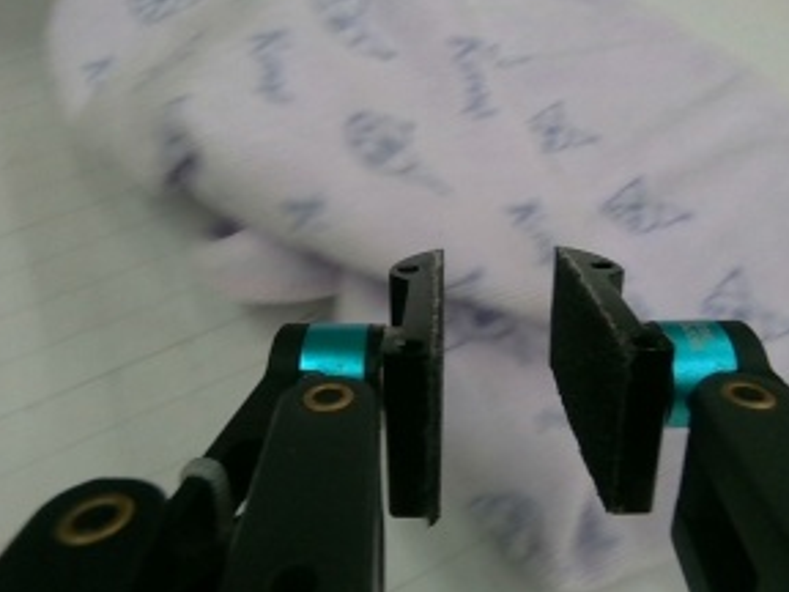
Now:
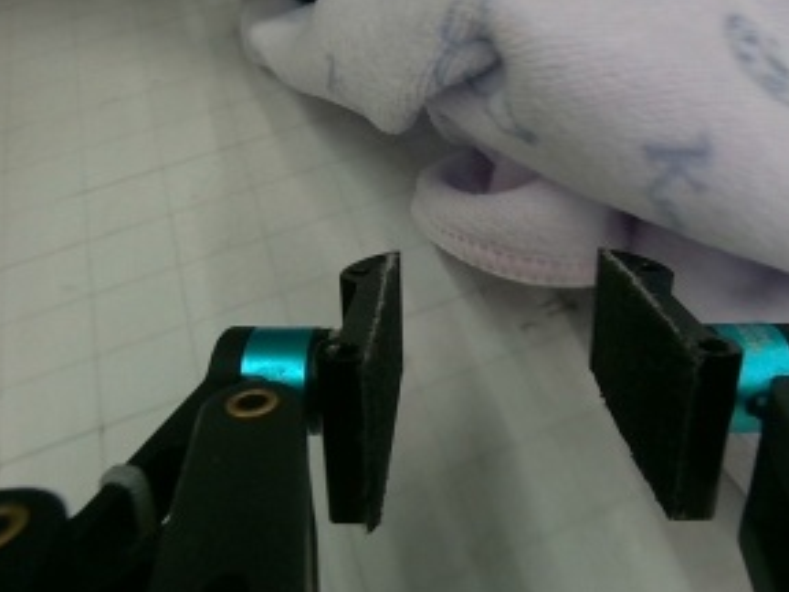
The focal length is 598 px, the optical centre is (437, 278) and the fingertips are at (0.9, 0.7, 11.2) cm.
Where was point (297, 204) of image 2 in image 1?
[118, 255]
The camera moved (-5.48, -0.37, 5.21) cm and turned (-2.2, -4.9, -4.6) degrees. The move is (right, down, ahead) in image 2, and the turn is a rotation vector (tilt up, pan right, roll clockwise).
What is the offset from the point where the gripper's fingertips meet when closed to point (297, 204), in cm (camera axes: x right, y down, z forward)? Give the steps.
Match in image 1: (118, 255)
Lens distortion: small
Corrected for the turn = (118, 255) rotated by (2.2, 4.9, 4.6) degrees = (184, 211)
Disparity in x = 184 - 297 = -113 px
Pixels from centre = 184 - 437 = -253 px
Depth = (focal length * move right - pixels from centre * move ahead) / disparity = (598 * (-5.48) - (-253) * 5.21) / (-113) = (-3277.04 - (-1318.13)) / (-113) = -1958.91 / (-113) = 17.3 cm
Right of the camera = (x - centre x) * depth / focal length = (297 - 437) * 17.3 / 598 = -4.1 cm
Down from the camera = (y - centre y) * depth / focal length = (204 - 278) * 17.3 / 598 = -2.1 cm
Offset = (right, down, depth) - fingertips = (-4.1, -2.1, 17.3) - (0.9, 0.7, 11.2) = (-5.0, -2.8, 6.1) cm
Between the fingers? no
